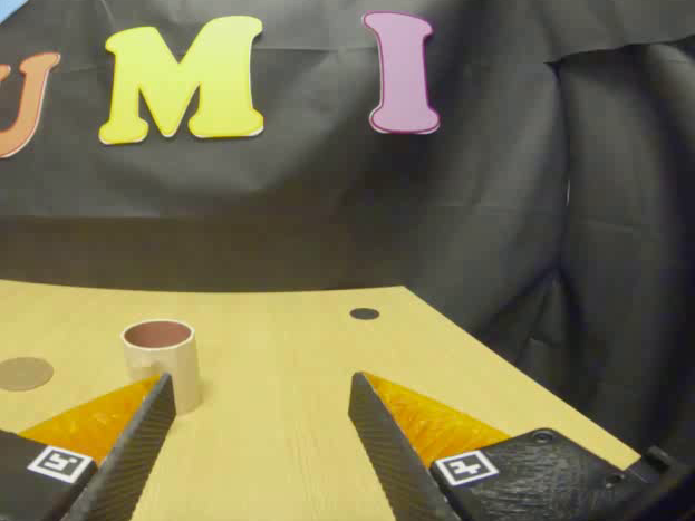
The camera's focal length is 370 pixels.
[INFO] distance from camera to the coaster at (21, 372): 29.6 centimetres
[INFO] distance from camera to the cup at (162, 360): 30.3 centimetres
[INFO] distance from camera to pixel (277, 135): 64.8 centimetres
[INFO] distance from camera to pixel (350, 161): 68.2 centimetres
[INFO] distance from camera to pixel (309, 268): 74.7 centimetres
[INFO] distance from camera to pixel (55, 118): 51.8 centimetres
